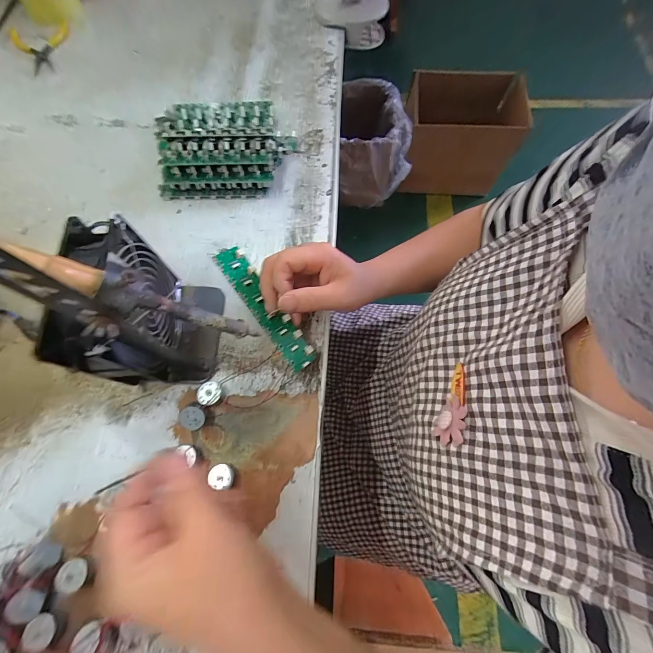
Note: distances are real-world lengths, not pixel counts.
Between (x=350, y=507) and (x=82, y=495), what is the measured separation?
350 mm

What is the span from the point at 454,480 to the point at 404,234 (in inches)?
47.26

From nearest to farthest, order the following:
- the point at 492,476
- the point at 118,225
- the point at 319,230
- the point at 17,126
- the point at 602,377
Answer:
the point at 602,377 → the point at 492,476 → the point at 118,225 → the point at 319,230 → the point at 17,126

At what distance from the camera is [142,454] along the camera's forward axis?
0.297m

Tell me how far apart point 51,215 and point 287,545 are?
0.467 metres

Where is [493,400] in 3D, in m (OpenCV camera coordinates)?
(0.116, 0.051, 0.213)

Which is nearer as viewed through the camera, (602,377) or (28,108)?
(602,377)

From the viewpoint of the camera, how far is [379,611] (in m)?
0.605

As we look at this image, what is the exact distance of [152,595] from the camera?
153 mm

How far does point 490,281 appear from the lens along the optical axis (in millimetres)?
250

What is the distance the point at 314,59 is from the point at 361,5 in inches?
6.75

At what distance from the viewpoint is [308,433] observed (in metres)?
0.304

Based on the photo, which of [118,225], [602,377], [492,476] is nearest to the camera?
[602,377]

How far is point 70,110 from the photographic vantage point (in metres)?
0.455

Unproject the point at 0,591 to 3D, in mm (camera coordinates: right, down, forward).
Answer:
(-261, 212, 247)

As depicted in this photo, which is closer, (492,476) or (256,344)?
(492,476)

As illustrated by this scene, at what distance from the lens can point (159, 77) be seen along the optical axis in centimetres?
47.9

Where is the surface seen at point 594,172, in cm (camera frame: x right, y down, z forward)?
(19.2, -11.0, 22.1)

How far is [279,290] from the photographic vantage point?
284mm

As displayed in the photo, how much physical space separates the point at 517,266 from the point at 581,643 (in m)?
0.217

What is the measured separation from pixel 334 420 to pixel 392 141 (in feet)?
2.899

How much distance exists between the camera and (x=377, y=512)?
457mm

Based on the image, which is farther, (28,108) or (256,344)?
(28,108)
